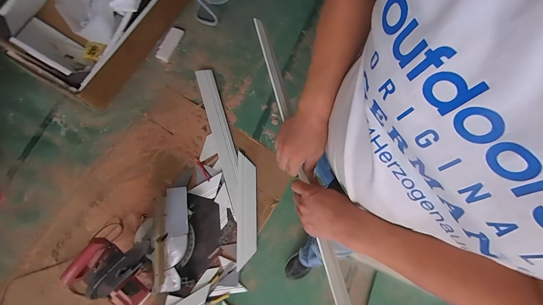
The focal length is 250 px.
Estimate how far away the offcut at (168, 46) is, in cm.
158.8
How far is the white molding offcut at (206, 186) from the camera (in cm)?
134.9
